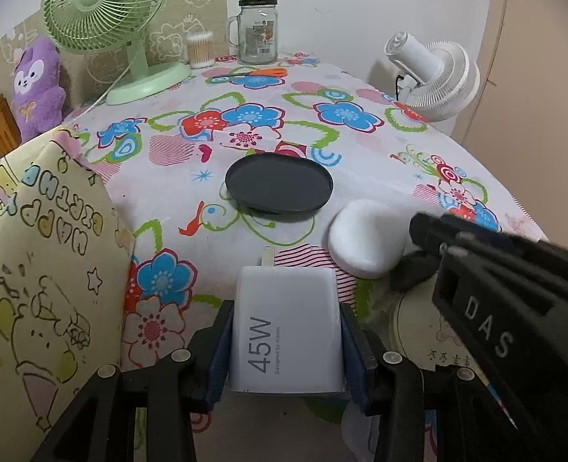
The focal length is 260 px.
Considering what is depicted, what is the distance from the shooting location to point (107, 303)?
108 millimetres

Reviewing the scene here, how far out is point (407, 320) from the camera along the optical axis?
0.394 ft

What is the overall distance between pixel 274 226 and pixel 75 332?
0.433 ft

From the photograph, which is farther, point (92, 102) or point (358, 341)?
point (92, 102)

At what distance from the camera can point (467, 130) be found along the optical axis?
918mm

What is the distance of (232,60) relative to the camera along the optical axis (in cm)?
45.5

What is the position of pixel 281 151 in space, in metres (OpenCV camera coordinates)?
(-0.002, -0.071, 0.221)

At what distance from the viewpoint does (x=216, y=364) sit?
7.4cm

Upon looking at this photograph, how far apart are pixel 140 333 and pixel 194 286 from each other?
43 millimetres

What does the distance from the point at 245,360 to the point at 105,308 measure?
0.081 m

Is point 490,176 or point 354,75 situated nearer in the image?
point 490,176

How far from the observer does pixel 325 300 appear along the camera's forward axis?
0.103 metres

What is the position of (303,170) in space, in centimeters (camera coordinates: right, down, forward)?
(1.4, -4.3, 18.0)

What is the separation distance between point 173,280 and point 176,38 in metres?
0.554

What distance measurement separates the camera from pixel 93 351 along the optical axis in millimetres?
85

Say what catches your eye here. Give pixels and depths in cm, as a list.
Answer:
- charger (286,331): 9.4 cm

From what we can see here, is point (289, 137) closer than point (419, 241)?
No

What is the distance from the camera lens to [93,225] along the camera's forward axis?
0.349 ft
